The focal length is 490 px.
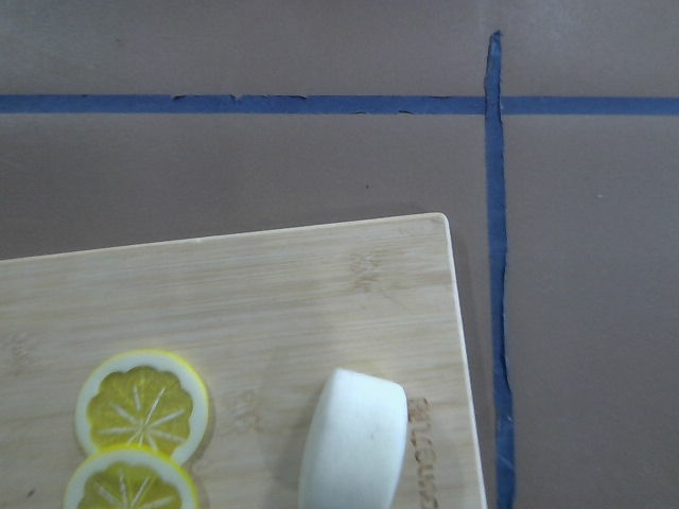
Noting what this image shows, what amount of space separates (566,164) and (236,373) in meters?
0.196

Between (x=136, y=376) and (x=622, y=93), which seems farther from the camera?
(x=622, y=93)

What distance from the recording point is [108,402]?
22.5 cm

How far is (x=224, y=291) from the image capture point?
23.3 centimetres

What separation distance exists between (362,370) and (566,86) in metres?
0.182

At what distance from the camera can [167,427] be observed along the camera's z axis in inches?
8.79

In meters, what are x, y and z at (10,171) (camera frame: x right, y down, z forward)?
(-0.168, -0.044, 0.251)

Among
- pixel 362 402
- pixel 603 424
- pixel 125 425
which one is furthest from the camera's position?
pixel 603 424

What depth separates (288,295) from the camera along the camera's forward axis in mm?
233

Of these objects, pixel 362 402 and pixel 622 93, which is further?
pixel 622 93

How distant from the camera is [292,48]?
259mm

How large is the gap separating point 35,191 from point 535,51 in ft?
0.882

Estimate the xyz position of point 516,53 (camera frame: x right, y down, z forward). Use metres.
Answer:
(0.093, -0.108, 0.260)

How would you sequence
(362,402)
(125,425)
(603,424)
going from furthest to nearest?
(603,424) → (125,425) → (362,402)

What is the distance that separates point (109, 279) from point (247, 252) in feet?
0.218

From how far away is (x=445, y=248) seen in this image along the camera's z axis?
0.235 meters

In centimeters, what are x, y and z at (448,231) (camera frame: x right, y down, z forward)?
(5.2, -1.2, 23.7)

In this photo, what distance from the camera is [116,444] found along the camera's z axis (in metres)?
0.222

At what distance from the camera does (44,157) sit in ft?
0.826

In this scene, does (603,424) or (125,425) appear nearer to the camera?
(125,425)

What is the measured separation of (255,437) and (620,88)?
0.256 meters

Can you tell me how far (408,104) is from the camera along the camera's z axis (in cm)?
25.7

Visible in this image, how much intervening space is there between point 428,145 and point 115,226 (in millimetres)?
165
